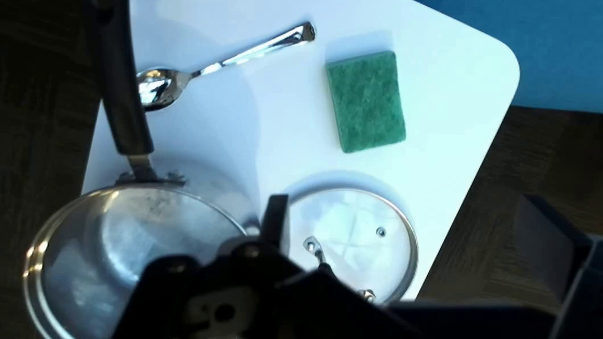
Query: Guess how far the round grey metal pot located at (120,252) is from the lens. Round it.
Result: about 39 centimeters
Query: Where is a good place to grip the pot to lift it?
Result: By its long black handle
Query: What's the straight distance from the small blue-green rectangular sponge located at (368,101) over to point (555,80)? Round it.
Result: about 36 centimeters
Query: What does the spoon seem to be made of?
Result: Shiny metal
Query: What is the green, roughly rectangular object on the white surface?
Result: It looks like a sponge or scouring pad.
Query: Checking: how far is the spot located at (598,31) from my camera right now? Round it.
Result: about 54 centimeters
